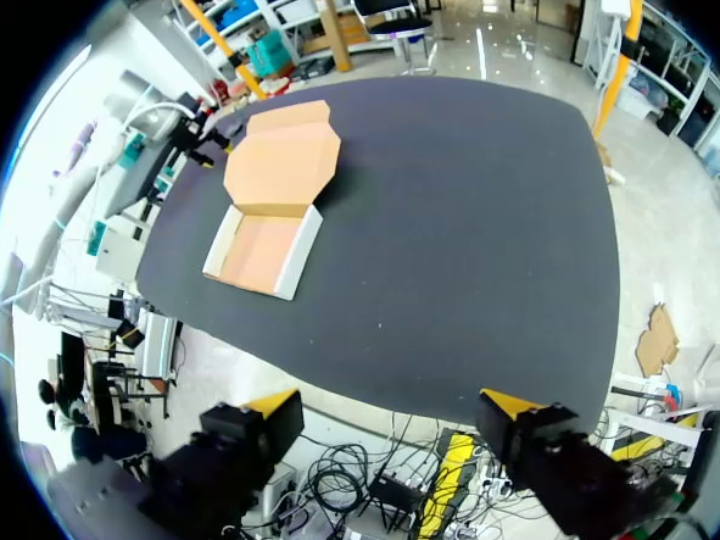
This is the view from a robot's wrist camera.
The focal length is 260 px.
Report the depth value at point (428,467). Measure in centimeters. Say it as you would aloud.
Seventy-five centimetres
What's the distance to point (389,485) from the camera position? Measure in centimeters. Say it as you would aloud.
Seventy-four centimetres
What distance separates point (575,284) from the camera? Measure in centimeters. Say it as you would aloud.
Twenty-six centimetres
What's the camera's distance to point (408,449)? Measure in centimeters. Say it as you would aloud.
Eighty centimetres
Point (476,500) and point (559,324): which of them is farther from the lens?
Point (476,500)
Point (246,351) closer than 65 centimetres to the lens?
Yes
